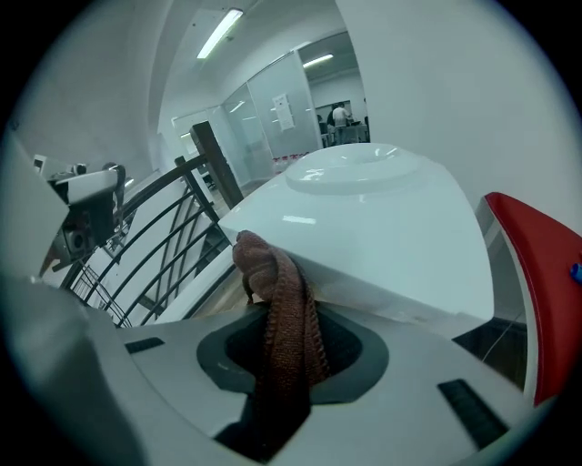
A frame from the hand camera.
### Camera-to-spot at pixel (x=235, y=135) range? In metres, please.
3.14 m

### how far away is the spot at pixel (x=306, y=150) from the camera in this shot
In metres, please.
2.43 m

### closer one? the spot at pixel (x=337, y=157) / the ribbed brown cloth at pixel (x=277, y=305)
the ribbed brown cloth at pixel (x=277, y=305)

